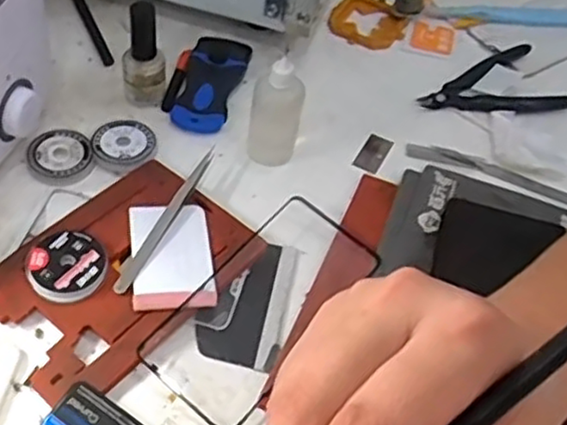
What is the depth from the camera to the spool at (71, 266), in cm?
42.4
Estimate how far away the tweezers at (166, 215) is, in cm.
45.2
